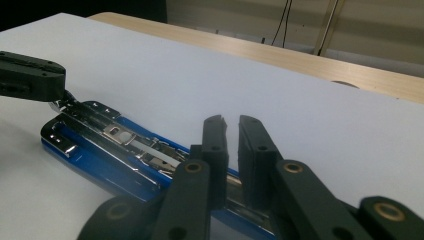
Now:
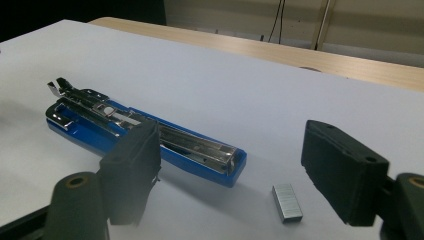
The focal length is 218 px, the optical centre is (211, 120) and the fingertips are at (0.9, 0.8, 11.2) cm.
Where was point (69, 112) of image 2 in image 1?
[70, 132]
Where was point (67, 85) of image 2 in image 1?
[68, 96]
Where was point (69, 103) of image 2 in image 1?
[72, 122]
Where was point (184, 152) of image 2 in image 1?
[235, 207]
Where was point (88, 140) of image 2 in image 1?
[96, 172]
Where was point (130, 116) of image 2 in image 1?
[154, 146]
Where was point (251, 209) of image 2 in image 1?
out of view
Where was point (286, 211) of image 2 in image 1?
out of view
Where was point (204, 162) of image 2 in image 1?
[261, 223]
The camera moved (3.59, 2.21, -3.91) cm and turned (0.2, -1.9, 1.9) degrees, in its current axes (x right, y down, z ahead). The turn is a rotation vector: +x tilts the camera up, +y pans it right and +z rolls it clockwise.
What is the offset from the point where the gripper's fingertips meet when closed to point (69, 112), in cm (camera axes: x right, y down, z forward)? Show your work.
In image 1: (70, 132)
Lens distortion: small
With the camera's turn undone = (70, 132) rotated by (-0.2, 1.9, -1.9) degrees = (80, 137)
Shift in y = 137 - 112 = 25 px
Pixels from centre = 137 - 120 = 17 px
Depth = (focal length * move down - pixels from centre * move ahead) / shift = (218 * 2.21 - 17 * (-3.91)) / 25 = (481.78 - (-66.47)) / 25 = 548.25 / 25 = 21.9 cm
Right of the camera = (x - centre x) * depth / focal length = (69 - 211) * 21.9 / 218 = -14.3 cm
Down from the camera = (y - centre y) * depth / focal length = (112 - 120) * 21.9 / 218 = -0.8 cm
Offset = (right, down, depth) - fingertips = (-14.3, -0.8, 21.9) - (0.9, 0.8, 11.2) = (-15.2, -1.6, 10.7) cm
Would the fingertips close on that exact spot? no
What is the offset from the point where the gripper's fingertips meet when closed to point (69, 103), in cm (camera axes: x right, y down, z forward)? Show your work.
In image 1: (72, 122)
Lens distortion: small
With the camera's turn undone = (72, 122) rotated by (-0.2, 1.9, -1.9) degrees = (82, 127)
Shift in y = 127 - 103 = 24 px
Pixels from centre = 127 - 120 = 7 px
Depth = (focal length * move down - pixels from centre * move ahead) / shift = (218 * 2.21 - 7 * (-3.91)) / 24 = (481.78 - (-27.37)) / 24 = 509.15 / 24 = 21.2 cm
Right of the camera = (x - centre x) * depth / focal length = (69 - 211) * 21.2 / 218 = -13.8 cm
Down from the camera = (y - centre y) * depth / focal length = (103 - 120) * 21.2 / 218 = -1.7 cm
Offset = (right, down, depth) - fingertips = (-13.8, -1.7, 21.2) - (0.9, 0.8, 11.2) = (-14.7, -2.5, 10.0) cm
Would the fingertips close on that exact spot? no
